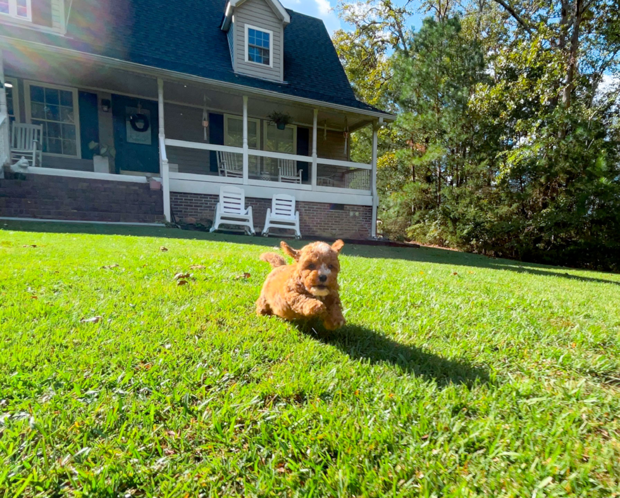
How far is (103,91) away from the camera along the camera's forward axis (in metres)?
10.6

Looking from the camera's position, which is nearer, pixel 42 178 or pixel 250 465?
pixel 250 465

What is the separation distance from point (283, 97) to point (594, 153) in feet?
33.0

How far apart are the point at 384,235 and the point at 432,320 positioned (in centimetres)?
1502

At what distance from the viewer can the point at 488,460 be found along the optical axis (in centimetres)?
113

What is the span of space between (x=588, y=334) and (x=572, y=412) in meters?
1.31

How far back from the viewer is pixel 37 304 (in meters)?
2.26

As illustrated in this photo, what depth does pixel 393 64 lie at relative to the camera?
15.5 m

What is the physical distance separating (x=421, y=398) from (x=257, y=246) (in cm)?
520

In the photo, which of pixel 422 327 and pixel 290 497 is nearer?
pixel 290 497

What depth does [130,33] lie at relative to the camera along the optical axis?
1089 centimetres

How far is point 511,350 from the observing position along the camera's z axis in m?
2.03

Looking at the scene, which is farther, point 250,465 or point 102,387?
point 102,387

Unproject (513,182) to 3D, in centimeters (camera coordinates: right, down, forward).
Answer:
(763, -250, 1238)

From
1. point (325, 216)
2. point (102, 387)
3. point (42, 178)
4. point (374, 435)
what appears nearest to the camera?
point (374, 435)

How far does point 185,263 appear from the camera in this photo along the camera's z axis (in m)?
3.85

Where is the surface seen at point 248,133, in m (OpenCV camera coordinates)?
(-2.41, -4.55, 13.02)

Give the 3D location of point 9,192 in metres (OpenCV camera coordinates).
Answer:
(-6.99, -1.32, 7.67)

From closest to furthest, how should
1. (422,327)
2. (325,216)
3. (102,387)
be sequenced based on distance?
(102,387) < (422,327) < (325,216)

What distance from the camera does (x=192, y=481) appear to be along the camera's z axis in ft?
3.30

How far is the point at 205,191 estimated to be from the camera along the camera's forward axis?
10070 millimetres

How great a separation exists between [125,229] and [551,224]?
12.8 m

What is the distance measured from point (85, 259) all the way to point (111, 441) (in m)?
3.34
